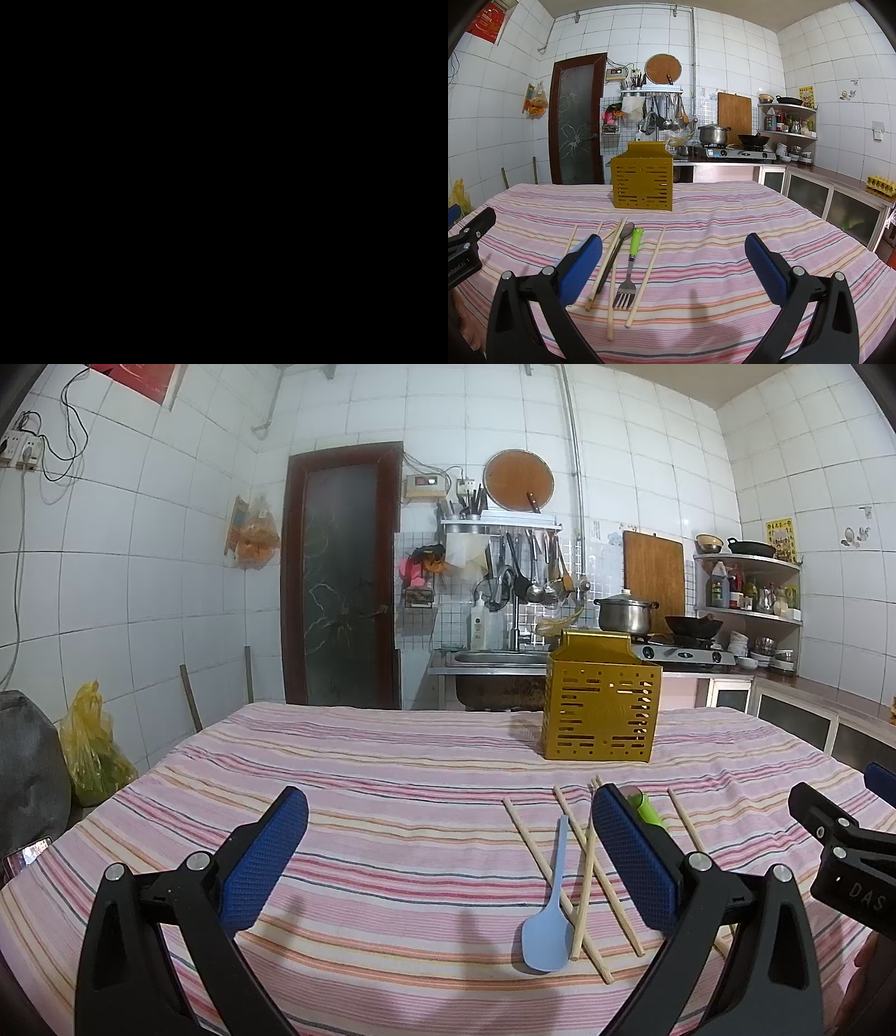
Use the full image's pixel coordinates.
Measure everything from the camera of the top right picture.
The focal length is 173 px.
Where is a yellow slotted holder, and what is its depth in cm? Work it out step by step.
Pixel: (643, 182)
Endpoints: (611, 176), (672, 176)
Apparent size = 672 − 611 = 61 px
True size ≈ 15.3 cm
Distance from the camera = focal length × true size / apparent size = 173 × 15.3 / 61 = 43.4 cm
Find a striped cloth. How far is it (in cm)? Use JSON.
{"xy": [714, 224], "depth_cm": 34.5}
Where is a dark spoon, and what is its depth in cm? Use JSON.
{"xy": [626, 230], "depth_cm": 30.9}
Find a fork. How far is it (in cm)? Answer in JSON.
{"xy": [630, 268], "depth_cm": 22.3}
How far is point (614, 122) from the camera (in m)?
1.559
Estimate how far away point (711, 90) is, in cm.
162.5
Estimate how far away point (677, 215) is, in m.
0.395
